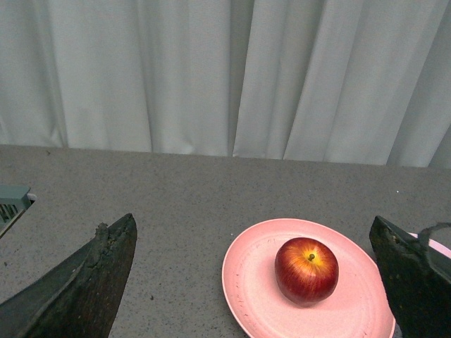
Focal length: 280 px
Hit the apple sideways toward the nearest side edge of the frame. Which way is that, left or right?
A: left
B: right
B

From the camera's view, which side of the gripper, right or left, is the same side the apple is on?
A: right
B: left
A

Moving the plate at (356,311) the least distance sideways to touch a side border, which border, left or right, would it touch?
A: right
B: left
A

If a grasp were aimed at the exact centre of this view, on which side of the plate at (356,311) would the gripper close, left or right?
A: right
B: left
B

